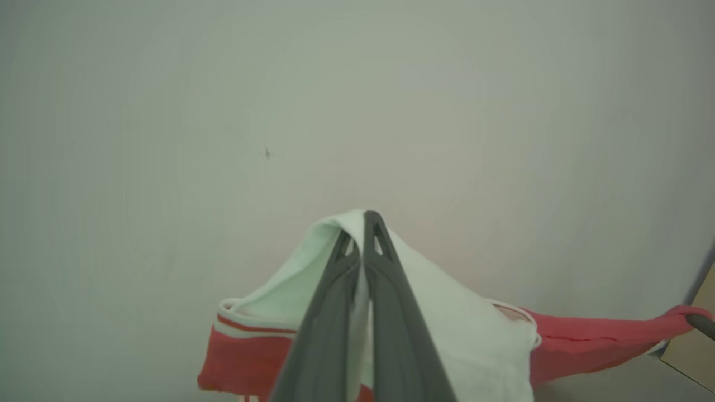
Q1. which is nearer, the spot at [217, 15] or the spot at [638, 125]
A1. spot at [217, 15]

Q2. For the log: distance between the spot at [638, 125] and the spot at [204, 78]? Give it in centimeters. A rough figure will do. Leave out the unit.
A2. 73

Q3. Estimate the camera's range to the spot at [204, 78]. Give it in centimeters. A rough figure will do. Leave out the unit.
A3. 24

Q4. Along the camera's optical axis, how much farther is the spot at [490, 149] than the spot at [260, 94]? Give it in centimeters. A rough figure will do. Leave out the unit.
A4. 12

